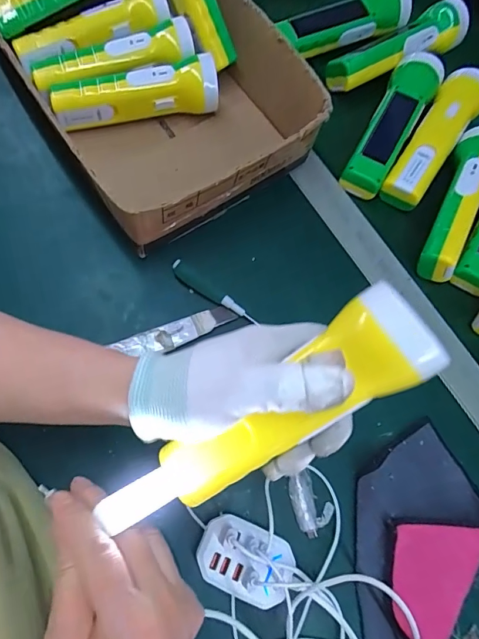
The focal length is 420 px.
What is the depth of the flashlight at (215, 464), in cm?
22.6
